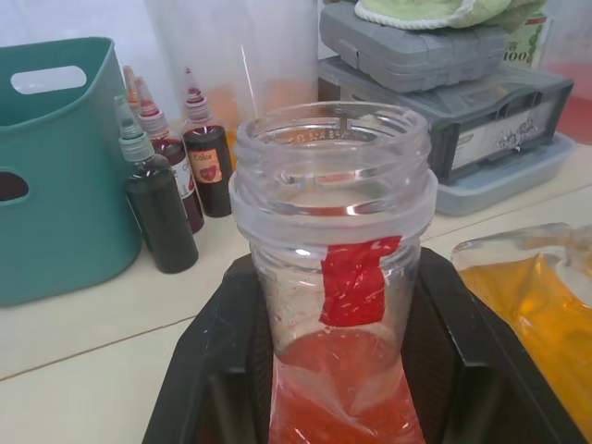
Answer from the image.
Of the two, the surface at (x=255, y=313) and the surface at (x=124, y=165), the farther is the surface at (x=124, y=165).
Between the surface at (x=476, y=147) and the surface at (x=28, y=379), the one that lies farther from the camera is the surface at (x=476, y=147).
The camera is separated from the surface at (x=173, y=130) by 0.33 meters.
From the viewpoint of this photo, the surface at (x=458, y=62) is 0.32 meters away.
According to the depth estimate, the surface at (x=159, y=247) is 0.30 meters from the camera.
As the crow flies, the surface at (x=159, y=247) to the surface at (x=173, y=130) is 0.11 meters.
